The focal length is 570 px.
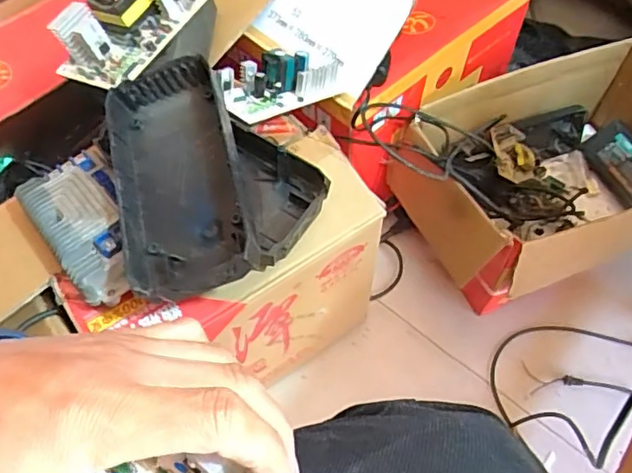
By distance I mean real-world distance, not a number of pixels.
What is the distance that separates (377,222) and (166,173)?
8.53 inches

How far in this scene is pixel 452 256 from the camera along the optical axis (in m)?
0.75

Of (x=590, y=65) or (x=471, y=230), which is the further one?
(x=590, y=65)

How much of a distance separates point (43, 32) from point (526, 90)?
2.294 ft

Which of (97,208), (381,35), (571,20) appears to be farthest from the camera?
(571,20)

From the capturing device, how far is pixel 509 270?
0.71 m

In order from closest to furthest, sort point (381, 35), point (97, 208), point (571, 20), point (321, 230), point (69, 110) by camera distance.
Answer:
1. point (97, 208)
2. point (321, 230)
3. point (381, 35)
4. point (69, 110)
5. point (571, 20)

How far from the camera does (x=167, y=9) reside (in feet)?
2.00

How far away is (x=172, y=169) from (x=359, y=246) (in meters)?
0.21

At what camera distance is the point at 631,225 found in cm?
70.0

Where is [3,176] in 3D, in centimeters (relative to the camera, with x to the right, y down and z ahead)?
(-46.1, -8.9, 84.1)

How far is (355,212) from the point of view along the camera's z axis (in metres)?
0.57

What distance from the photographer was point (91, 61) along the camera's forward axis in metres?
0.61

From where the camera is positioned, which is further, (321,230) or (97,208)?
(321,230)

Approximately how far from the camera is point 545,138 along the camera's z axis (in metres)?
0.93

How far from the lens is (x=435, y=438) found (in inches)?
10.70

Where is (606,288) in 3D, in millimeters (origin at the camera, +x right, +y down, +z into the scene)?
(415, 74, 809)

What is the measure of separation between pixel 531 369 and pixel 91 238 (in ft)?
1.98

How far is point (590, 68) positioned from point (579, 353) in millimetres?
421

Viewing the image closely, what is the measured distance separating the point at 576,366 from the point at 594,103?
0.41 m

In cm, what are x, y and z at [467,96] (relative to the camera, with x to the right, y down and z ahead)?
(21.9, -20.2, 82.1)

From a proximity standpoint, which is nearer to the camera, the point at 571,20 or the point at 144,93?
the point at 144,93

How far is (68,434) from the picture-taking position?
0.19m
